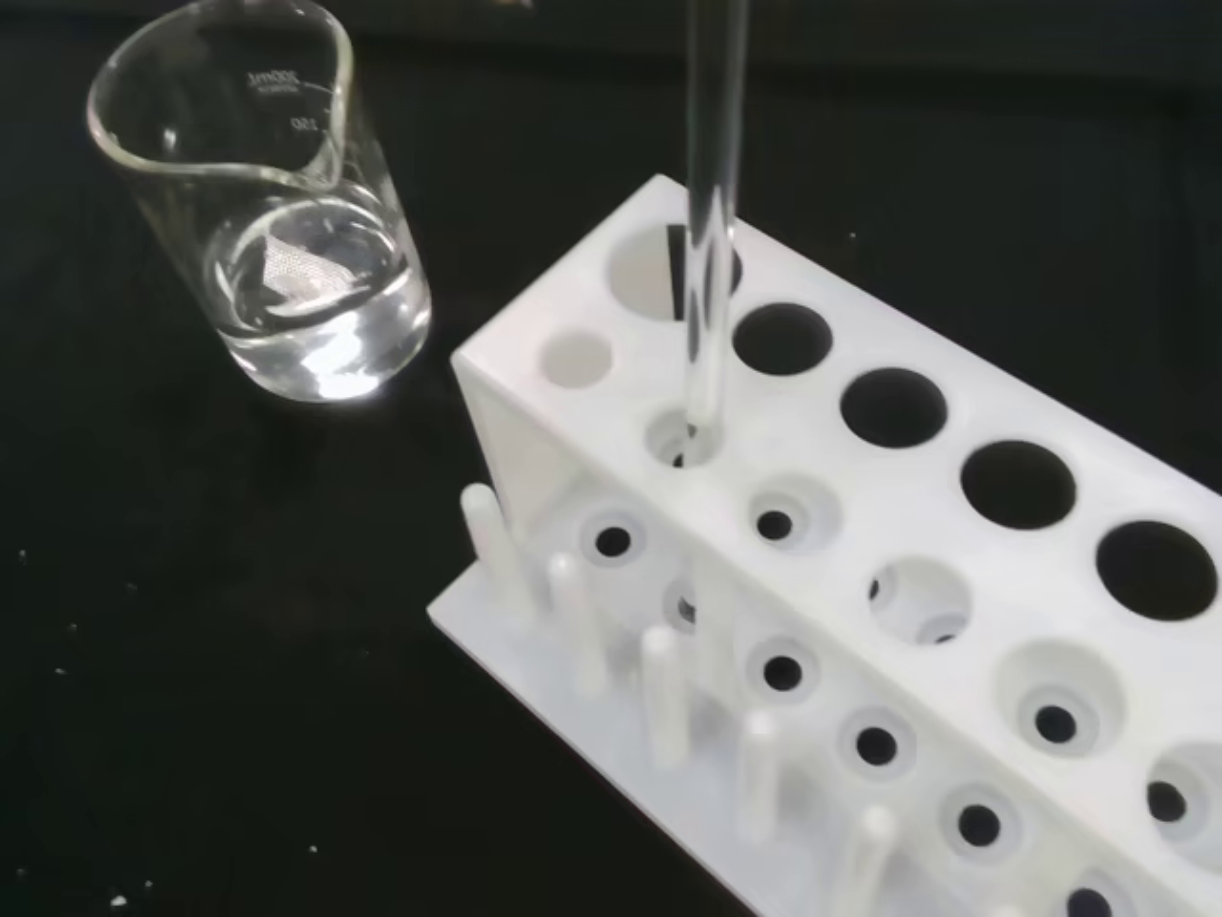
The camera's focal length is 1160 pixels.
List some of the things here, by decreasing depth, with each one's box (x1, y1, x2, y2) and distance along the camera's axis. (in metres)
1. glass beaker: [88, 0, 432, 401]; 0.339 m
2. white test tube rack: [430, 178, 1222, 917]; 0.223 m

